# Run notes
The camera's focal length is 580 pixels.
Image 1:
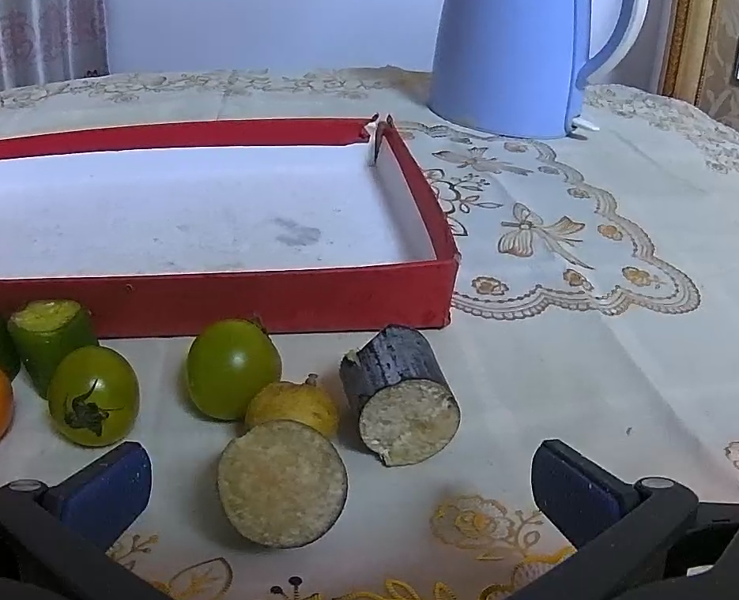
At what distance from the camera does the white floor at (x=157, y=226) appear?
32.4 centimetres
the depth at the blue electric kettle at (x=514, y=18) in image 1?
47.7 centimetres
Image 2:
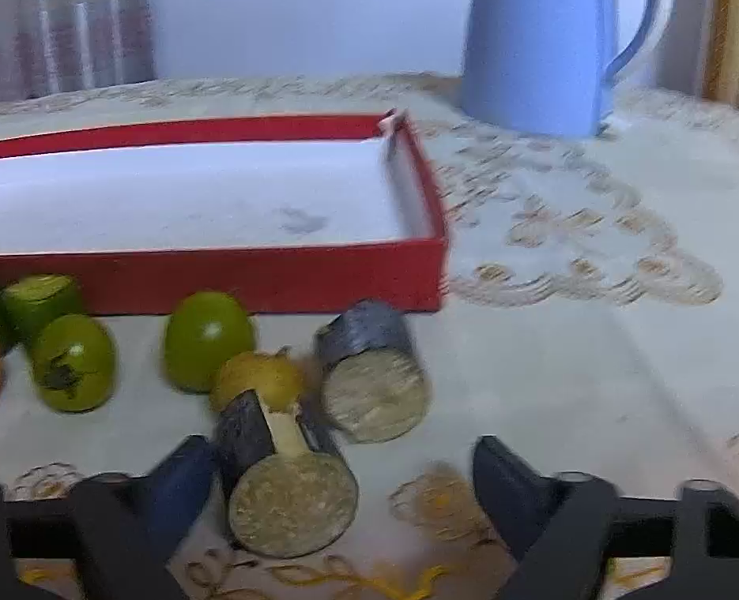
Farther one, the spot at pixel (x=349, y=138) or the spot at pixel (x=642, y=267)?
the spot at pixel (x=349, y=138)
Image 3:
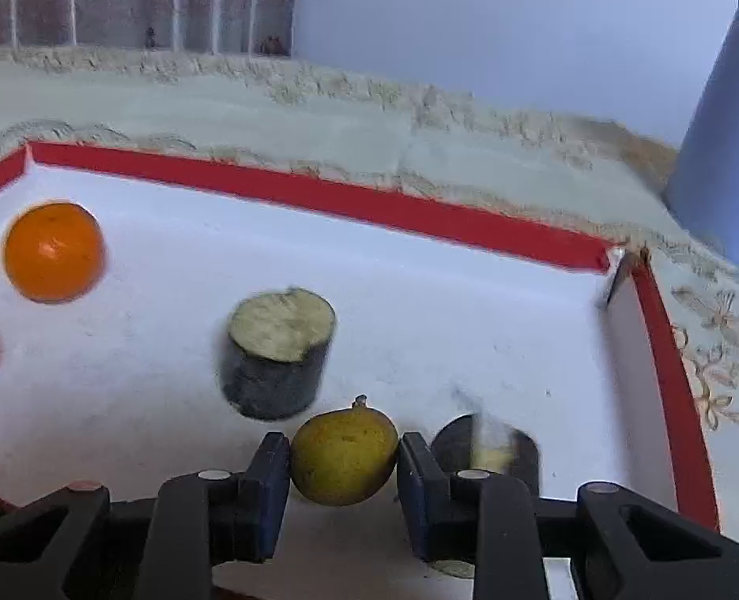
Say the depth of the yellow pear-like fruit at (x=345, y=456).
12.4 centimetres
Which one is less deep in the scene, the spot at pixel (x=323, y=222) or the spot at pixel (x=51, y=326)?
the spot at pixel (x=51, y=326)
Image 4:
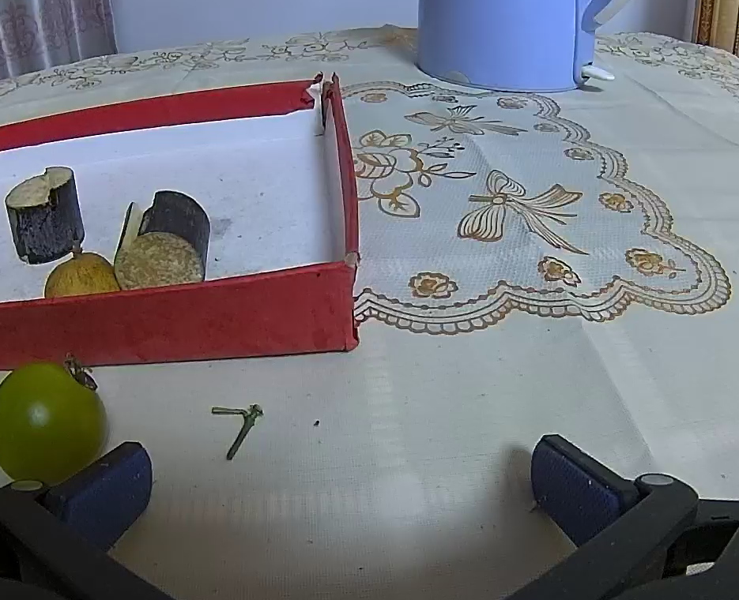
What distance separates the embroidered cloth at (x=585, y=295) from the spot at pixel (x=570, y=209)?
7.0 centimetres
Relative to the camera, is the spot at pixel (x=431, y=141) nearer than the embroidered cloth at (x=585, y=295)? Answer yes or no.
no
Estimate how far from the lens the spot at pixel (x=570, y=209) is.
27.6 centimetres
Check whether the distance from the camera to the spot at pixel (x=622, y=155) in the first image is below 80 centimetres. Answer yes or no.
yes
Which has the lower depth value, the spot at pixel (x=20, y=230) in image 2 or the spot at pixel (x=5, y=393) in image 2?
the spot at pixel (x=5, y=393) in image 2
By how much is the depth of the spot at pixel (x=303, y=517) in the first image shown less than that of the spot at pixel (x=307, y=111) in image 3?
30.7 centimetres
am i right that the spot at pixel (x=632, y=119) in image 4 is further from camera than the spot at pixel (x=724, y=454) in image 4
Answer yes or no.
yes
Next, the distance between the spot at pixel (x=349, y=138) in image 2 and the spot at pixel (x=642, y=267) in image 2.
21.4 centimetres
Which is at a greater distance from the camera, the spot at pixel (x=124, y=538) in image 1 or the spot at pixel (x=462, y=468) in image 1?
the spot at pixel (x=462, y=468) in image 1
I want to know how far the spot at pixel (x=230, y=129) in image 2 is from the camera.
39.1 centimetres
